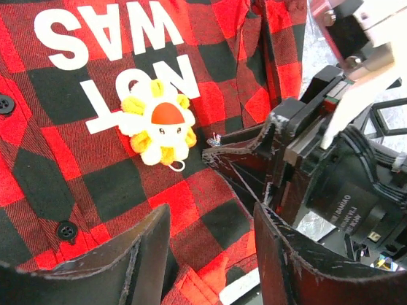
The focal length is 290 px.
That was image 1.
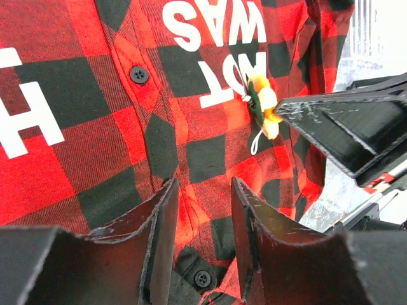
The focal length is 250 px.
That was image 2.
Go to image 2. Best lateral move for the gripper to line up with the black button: left.
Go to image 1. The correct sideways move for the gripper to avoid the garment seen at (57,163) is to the right.
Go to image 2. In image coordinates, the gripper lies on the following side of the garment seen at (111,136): right.
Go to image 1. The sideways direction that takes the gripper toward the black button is left.
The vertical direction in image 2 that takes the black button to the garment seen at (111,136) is down.
